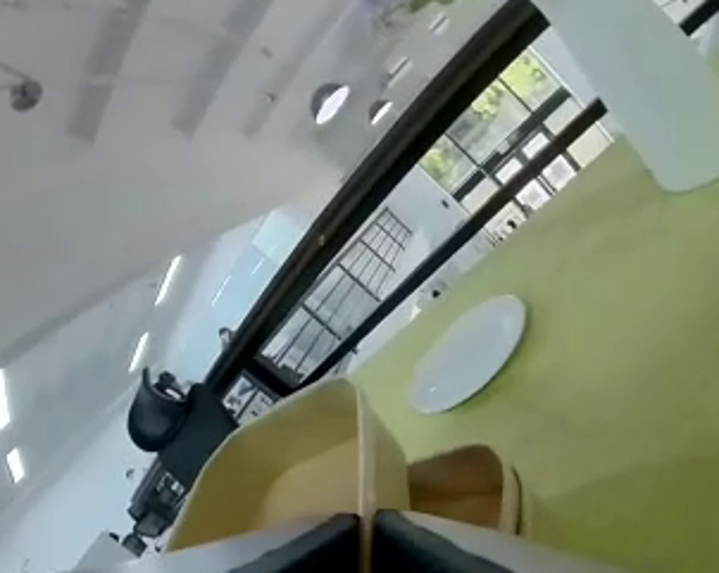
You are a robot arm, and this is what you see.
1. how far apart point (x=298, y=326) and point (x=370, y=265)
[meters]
1.78 metres.
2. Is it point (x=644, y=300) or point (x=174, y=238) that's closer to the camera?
Point (x=644, y=300).
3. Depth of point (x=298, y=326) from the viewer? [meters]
4.00 metres.
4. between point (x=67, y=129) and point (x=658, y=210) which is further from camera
Point (x=67, y=129).
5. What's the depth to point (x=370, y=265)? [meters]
5.36 metres.
